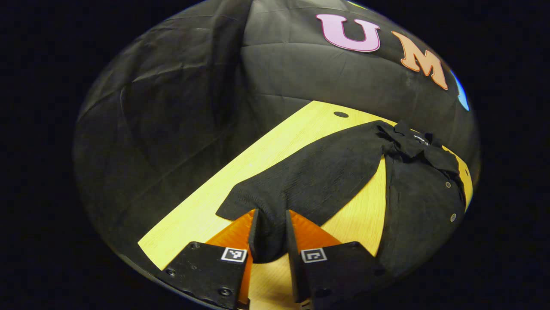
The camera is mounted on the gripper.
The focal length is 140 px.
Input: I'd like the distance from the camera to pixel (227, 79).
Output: About 50.6 cm
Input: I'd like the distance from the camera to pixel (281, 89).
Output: About 57.8 cm
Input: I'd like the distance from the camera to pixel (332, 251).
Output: About 5.5 cm
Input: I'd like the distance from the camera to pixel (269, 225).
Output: About 11.7 cm
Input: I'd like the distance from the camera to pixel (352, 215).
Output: About 12.4 cm
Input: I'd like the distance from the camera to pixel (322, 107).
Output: About 45.7 cm
